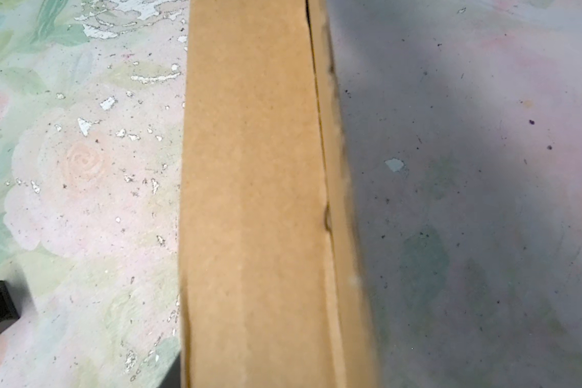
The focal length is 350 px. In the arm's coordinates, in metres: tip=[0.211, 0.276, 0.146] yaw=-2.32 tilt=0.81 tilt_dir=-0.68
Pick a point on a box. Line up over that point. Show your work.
Box: pixel (279, 353)
Going straight down, the gripper lands at: (258, 362)
Error right in the image ≈ 0.007 m
Error up in the image ≈ 0.006 m
Image right, in the arm's axes = (cos(yaw), sin(yaw)) = (cos(-2.32), sin(-2.32)) = (-0.681, -0.732)
Image up, in the arm's axes = (-sin(yaw), cos(yaw)) = (0.732, -0.681)
Move = error right × image right + error up × image up = 0.007 × (-0.681, -0.732) + 0.006 × (0.732, -0.681) = (0.000, -0.009) m
Goal = tip + move = (0.211, 0.276) + (0.000, -0.009) = (0.211, 0.267) m
Length of the move = √(0.000² + (-0.009)²) = 0.009 m
Lined up to begin with (within 0.02 m)? 0.009 < 0.02, so yes
